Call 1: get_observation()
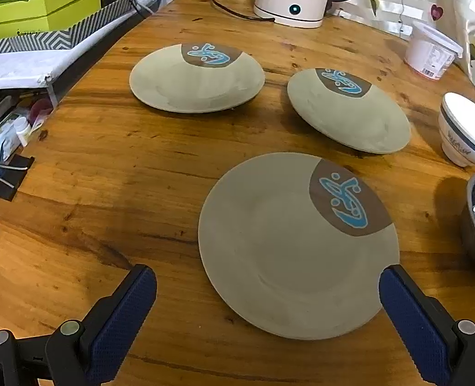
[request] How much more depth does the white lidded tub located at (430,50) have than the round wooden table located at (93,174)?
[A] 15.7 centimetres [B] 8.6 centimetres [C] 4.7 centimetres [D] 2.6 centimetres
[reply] A
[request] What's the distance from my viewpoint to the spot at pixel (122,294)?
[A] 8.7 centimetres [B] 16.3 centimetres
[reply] A
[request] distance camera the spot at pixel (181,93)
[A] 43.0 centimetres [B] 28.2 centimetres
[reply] B
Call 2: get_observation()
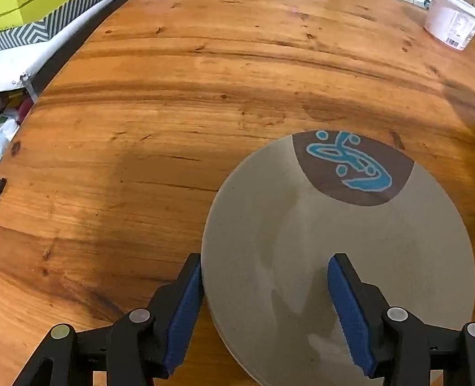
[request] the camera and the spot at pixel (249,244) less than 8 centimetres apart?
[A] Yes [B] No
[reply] B
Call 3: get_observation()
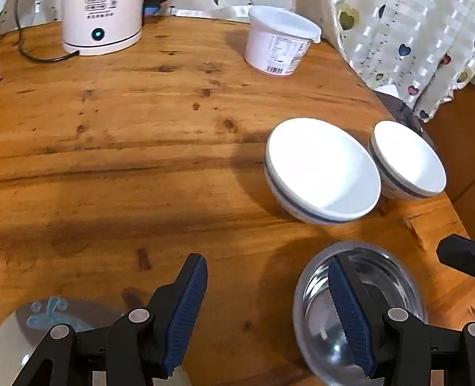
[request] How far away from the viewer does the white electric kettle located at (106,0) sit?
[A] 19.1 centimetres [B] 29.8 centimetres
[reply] B
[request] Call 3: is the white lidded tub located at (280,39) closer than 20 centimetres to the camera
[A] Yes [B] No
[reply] B
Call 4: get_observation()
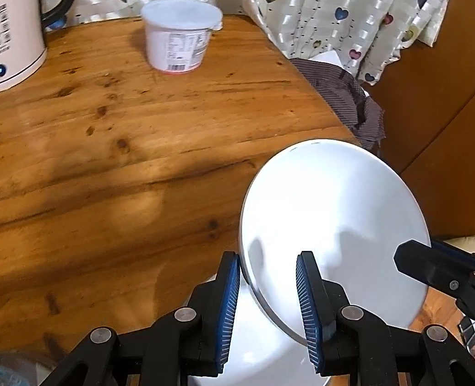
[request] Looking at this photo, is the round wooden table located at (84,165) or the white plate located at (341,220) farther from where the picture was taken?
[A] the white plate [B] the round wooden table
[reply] B
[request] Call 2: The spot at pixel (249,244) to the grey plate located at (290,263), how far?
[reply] 2.1 centimetres
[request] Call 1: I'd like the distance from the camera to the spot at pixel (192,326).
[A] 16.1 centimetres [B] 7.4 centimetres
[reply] A
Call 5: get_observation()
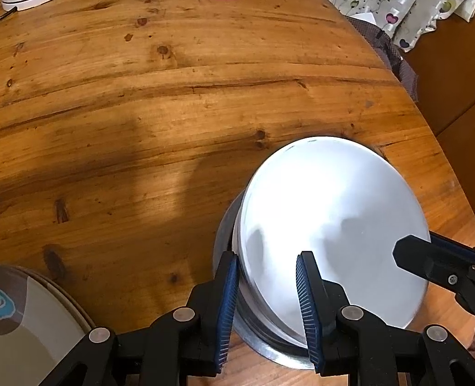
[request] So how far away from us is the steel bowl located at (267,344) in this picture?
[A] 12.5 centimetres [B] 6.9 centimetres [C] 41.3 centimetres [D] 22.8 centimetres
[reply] A
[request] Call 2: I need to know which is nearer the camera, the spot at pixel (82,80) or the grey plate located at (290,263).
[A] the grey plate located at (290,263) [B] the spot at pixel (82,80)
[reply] A
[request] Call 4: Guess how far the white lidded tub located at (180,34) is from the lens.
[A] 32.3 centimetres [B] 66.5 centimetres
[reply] A
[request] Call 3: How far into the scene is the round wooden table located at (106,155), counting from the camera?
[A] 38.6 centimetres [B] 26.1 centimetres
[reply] B
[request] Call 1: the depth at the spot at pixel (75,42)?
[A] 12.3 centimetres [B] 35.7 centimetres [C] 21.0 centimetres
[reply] B
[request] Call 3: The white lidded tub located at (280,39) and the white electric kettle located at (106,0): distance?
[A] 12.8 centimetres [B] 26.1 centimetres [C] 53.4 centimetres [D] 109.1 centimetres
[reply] B
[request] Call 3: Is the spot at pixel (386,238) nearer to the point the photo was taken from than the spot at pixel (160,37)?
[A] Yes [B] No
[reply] A
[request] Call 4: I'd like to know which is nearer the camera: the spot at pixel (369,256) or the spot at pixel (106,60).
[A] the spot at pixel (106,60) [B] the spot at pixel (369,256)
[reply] B
